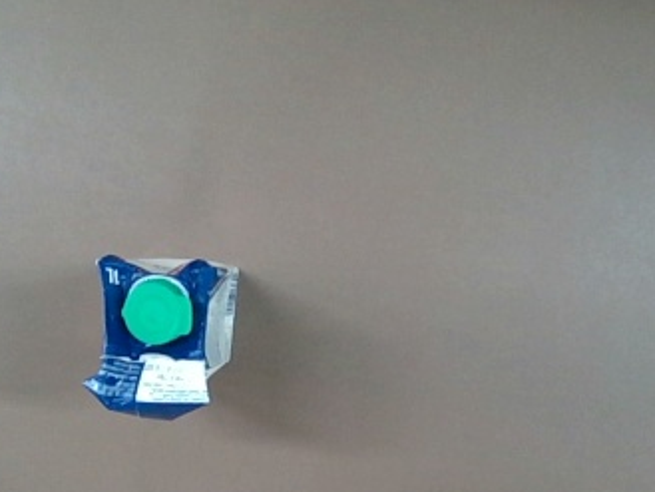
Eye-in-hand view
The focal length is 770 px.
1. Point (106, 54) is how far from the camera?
From where the picture was taken, point (106, 54) is about 564 millimetres away.
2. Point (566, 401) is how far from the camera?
From where the picture was taken, point (566, 401) is about 582 millimetres away.
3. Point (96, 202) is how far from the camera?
From where the picture was taken, point (96, 202) is about 561 millimetres away.
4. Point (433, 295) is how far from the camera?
From where the picture was taken, point (433, 295) is about 577 millimetres away.
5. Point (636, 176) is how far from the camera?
From where the picture was taken, point (636, 176) is about 589 millimetres away.
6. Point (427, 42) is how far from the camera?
From where the picture was taken, point (427, 42) is about 581 millimetres away.
